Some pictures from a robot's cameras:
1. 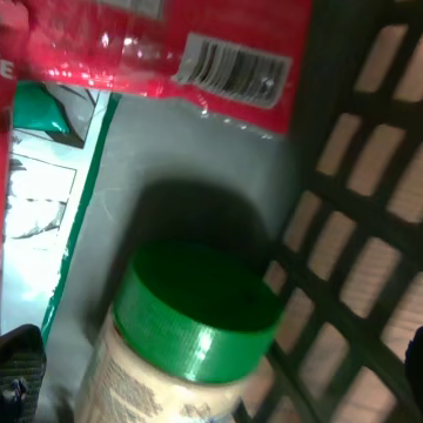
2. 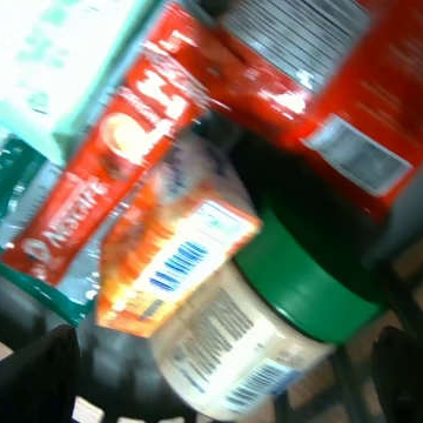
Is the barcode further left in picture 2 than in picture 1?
No.

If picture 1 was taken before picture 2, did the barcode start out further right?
No.

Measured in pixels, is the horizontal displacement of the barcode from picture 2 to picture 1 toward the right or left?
Left.

